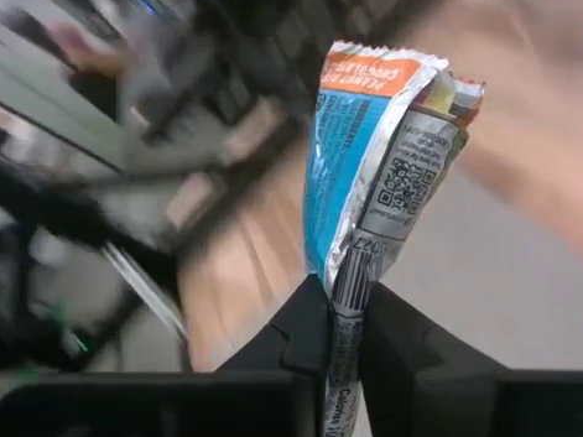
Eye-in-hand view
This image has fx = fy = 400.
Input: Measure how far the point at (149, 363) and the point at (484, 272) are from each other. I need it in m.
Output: 0.47 meters
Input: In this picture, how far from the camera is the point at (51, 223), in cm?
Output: 49 centimeters
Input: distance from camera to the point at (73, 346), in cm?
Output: 66 centimeters
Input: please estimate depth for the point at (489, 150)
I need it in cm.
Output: 35 centimeters
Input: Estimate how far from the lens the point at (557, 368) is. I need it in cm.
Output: 24 centimeters
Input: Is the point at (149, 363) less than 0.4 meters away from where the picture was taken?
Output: no
